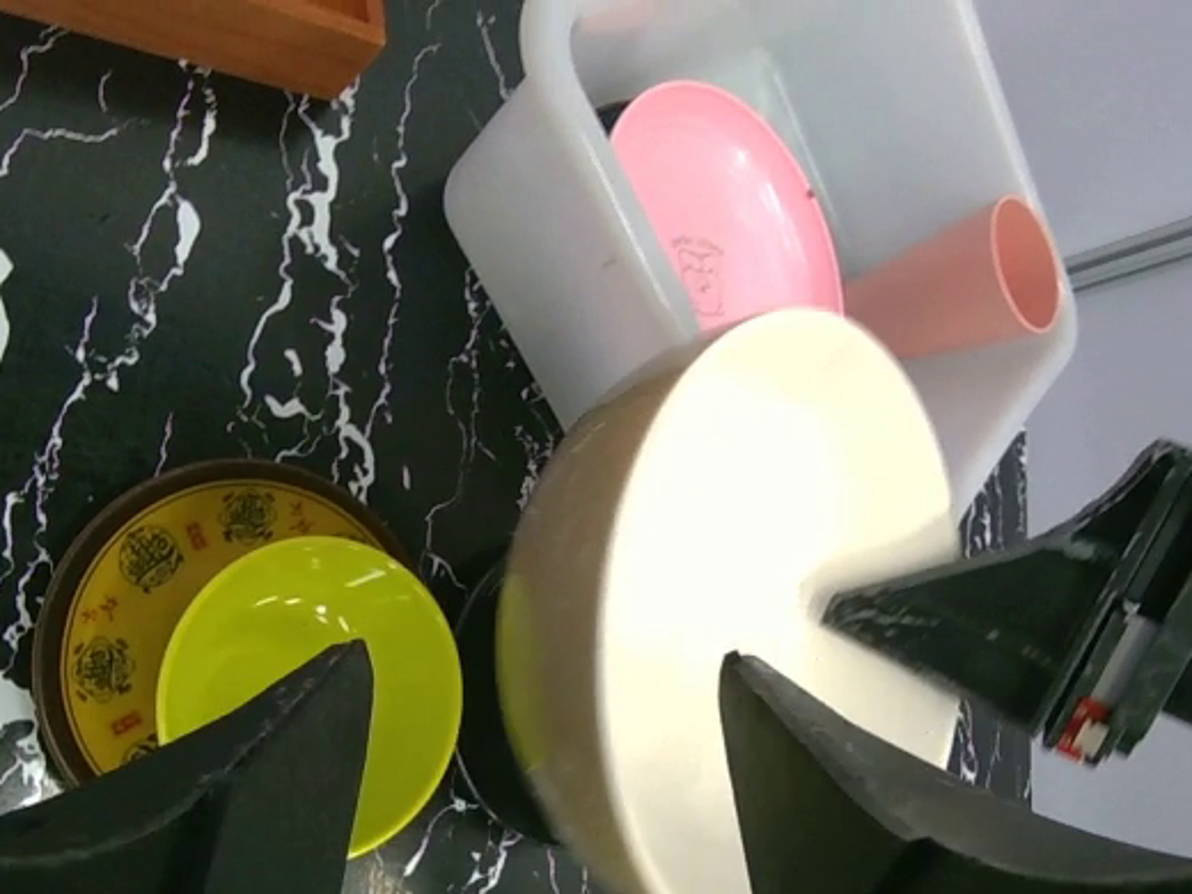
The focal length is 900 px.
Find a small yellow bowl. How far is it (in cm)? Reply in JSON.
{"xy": [301, 597], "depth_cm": 34.0}
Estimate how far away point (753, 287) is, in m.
0.516
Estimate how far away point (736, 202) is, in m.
0.509
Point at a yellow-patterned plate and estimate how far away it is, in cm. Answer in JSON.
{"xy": [134, 571], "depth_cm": 32.1}
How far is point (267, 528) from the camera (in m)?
0.354
